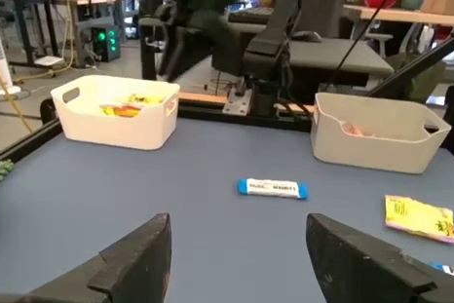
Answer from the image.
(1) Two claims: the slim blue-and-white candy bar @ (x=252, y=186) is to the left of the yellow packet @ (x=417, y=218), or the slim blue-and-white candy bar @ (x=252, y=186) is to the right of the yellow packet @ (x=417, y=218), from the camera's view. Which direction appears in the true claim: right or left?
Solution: left
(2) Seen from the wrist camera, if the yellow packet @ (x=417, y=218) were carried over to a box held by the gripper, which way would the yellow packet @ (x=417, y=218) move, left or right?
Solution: left
